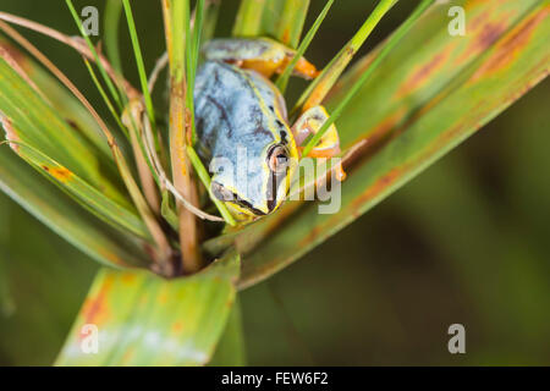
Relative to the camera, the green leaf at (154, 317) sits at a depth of 3.7 in.
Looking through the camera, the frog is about 4.1 in away.
